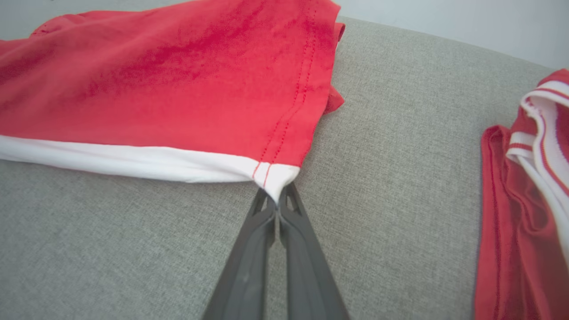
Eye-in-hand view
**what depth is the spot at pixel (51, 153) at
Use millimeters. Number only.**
135

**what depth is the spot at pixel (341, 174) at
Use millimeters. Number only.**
129

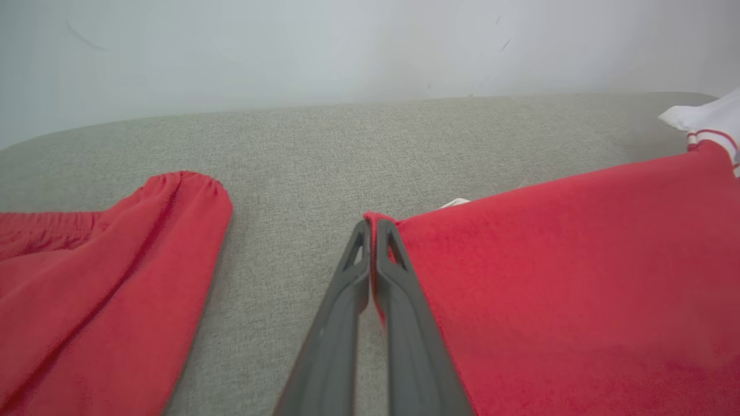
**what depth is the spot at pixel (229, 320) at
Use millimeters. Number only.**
137

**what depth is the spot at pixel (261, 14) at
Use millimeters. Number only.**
336

